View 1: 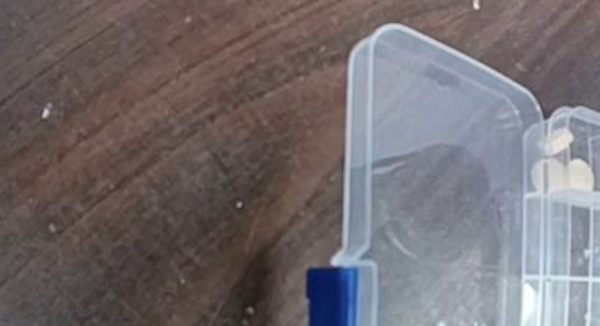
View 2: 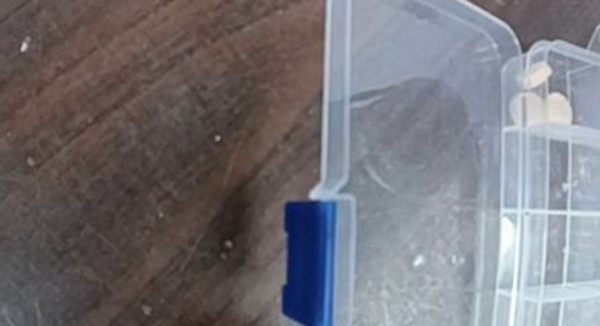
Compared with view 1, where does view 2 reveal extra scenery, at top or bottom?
bottom
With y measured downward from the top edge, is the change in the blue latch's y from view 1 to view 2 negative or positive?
negative
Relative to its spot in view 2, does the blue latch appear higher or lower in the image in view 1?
lower
